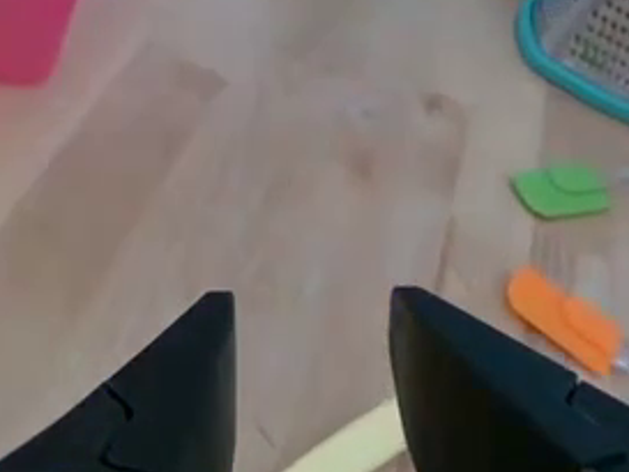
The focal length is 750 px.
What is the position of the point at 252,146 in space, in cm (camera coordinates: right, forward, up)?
(-3.3, 38.3, 4.7)

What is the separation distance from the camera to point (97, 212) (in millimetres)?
323

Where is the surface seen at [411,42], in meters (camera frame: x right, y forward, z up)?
(0.062, 0.492, 0.128)

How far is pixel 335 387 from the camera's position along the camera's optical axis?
0.317 metres

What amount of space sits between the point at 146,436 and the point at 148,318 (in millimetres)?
244

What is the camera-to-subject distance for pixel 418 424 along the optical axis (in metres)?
0.097

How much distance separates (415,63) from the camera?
0.481 m

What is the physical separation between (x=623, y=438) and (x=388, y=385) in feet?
0.868

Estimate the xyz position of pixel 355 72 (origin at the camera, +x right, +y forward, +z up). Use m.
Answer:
(0.024, 0.451, 0.099)

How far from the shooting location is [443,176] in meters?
0.425

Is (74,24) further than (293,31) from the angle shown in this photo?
No

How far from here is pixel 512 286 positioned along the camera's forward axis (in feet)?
1.272

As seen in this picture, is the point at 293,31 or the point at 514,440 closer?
the point at 514,440

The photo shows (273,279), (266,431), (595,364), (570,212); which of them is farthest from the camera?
(570,212)

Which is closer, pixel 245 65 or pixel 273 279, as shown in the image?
pixel 273 279

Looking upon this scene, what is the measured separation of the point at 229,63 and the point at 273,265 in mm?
136

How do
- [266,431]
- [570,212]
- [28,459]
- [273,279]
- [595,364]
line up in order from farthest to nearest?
[570,212], [595,364], [273,279], [266,431], [28,459]

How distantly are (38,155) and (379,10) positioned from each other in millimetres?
270

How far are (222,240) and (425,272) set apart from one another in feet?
0.337

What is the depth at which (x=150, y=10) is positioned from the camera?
41.6cm

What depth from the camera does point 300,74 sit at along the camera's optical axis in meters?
0.431

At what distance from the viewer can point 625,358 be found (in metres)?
0.392
